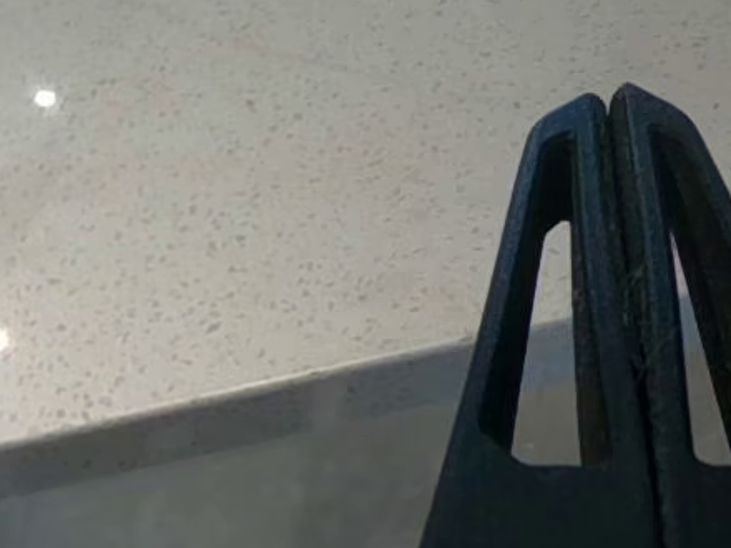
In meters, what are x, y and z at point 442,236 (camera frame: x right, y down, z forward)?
(0.028, -0.014, 0.385)

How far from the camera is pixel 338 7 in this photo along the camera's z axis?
1.559 ft

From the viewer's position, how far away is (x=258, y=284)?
393 mm

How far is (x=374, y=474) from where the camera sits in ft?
3.990

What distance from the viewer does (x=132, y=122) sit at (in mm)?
461

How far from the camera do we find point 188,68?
0.473 meters

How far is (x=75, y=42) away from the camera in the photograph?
502 millimetres

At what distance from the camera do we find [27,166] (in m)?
0.458

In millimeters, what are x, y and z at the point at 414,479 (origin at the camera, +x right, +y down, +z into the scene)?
(56, 227, 1205)

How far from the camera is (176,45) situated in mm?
484

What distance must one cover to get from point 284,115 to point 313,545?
2.706ft

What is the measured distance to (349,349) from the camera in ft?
1.200

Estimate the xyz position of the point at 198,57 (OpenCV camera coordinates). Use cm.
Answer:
(-7.4, -9.7, 47.6)
